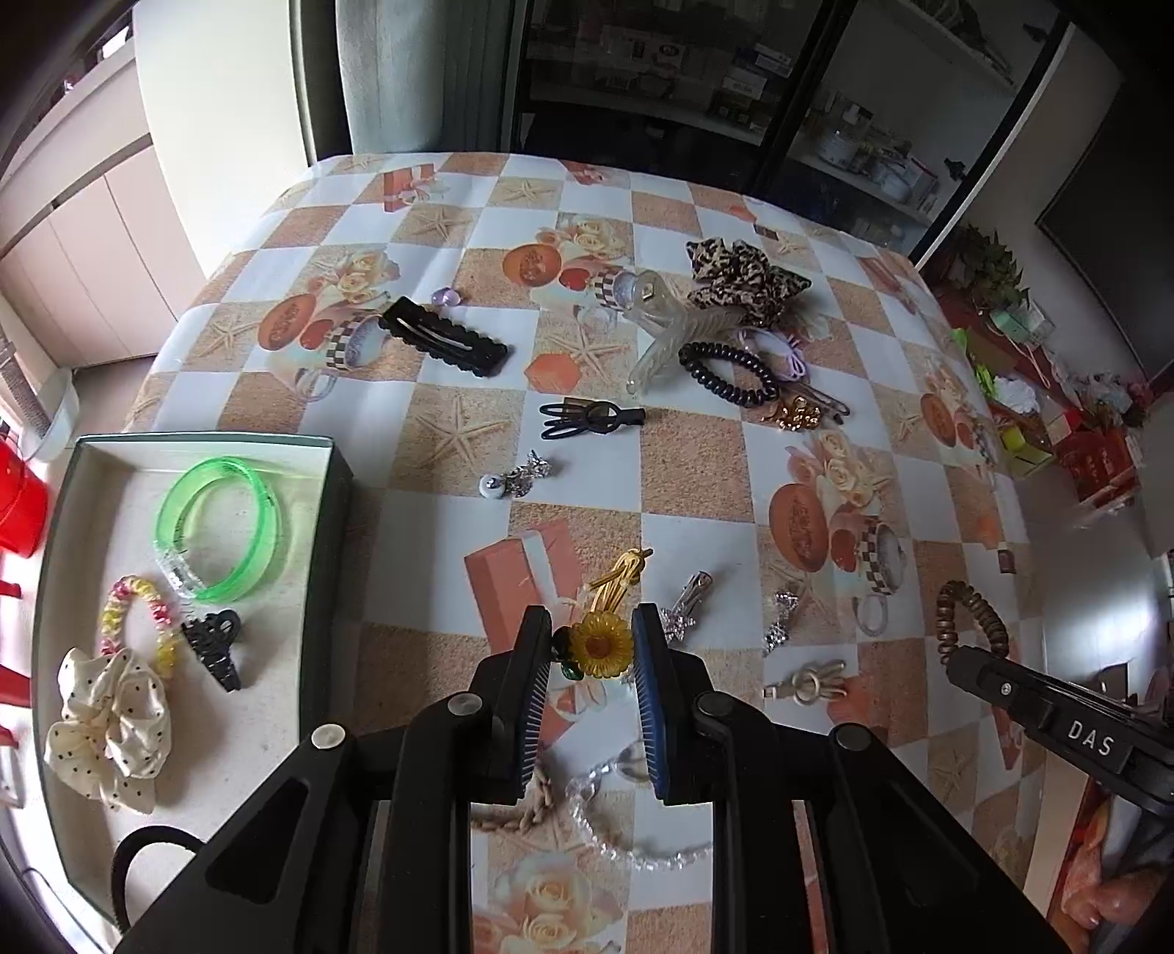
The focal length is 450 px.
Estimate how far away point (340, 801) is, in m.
0.053
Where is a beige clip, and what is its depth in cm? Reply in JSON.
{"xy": [807, 682], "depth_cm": 19.9}
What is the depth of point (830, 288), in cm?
34.5
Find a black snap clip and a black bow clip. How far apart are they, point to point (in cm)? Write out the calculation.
Black snap clip: pixel (444, 338), depth: about 24.2 cm
Black bow clip: pixel (587, 420), depth: about 23.5 cm
Offset in the image plane: about 9.9 cm
Depth offset = 24.2 - 23.5 = 0.7 cm
Straight-line distance = sqrt(offset in the image plane^2 + depth offset^2) = sqrt(9.9^2 + 0.7^2) = 9.9 cm
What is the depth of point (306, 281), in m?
0.249
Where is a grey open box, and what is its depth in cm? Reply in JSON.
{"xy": [322, 529], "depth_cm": 16.3}
